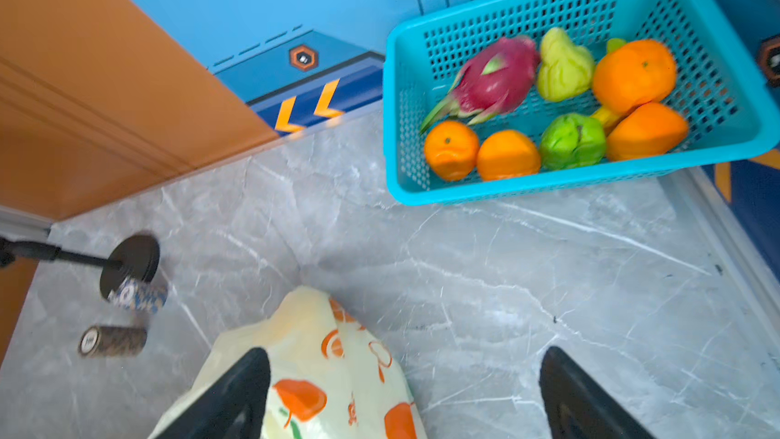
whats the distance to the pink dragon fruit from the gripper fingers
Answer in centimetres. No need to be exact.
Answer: around 36 centimetres
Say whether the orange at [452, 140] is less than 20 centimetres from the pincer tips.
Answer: nope
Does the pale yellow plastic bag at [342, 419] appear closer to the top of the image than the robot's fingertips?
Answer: nope
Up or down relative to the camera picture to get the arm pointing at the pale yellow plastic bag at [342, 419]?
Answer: down
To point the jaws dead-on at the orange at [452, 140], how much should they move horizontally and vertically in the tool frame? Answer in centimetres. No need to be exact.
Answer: right by 7 centimetres; down by 4 centimetres
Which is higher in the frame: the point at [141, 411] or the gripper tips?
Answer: the gripper tips
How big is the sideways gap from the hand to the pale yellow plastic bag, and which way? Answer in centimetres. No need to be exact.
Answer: left by 5 centimetres
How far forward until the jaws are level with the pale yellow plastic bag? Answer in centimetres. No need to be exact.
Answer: around 8 centimetres
